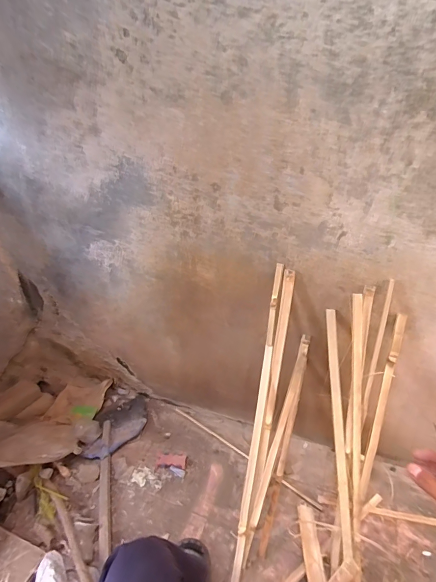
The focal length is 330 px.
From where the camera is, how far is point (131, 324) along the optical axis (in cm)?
121.5

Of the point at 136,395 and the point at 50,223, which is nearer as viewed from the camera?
the point at 50,223

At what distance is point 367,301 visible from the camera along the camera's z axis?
803mm

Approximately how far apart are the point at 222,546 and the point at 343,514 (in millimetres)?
360

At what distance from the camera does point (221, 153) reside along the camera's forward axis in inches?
30.59

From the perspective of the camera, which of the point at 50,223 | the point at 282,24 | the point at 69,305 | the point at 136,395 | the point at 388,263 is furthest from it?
the point at 136,395

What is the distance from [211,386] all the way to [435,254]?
80.1 centimetres

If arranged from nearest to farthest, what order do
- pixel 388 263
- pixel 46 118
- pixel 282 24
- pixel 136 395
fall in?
pixel 282 24
pixel 388 263
pixel 46 118
pixel 136 395

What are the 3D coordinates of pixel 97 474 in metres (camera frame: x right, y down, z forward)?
(-0.410, 0.622, 1.139)

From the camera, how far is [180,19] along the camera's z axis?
67.6 cm

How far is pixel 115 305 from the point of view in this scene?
1.179 metres

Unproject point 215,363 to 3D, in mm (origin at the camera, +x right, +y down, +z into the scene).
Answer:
(-9, 250, 1154)

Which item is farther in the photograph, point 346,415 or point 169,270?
point 169,270

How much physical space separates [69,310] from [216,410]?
2.228ft

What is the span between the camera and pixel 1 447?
3.740ft

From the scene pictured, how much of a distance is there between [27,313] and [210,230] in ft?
3.040

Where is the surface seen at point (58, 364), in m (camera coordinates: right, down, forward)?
(-0.758, 0.350, 1.587)

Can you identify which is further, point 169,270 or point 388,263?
point 169,270

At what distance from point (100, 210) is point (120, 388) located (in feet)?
2.569

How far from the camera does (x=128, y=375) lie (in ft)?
4.474

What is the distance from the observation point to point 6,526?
3.428 feet

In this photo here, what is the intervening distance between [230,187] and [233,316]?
38.5cm

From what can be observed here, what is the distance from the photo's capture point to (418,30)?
1.819 feet
